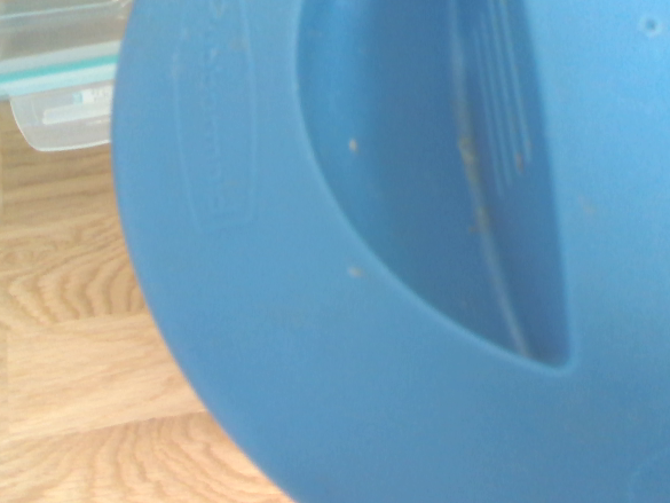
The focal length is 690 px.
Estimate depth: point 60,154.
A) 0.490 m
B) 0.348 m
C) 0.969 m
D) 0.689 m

B) 0.348 m

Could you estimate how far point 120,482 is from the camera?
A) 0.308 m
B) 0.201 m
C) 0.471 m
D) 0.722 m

A) 0.308 m

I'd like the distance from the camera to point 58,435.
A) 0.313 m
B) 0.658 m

A) 0.313 m

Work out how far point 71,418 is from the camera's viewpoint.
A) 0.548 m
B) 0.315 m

B) 0.315 m

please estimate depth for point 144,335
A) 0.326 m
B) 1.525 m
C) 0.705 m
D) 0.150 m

A) 0.326 m

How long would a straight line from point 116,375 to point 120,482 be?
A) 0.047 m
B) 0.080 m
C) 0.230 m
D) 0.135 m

A) 0.047 m

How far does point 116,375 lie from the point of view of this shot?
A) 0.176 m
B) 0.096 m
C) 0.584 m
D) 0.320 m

D) 0.320 m

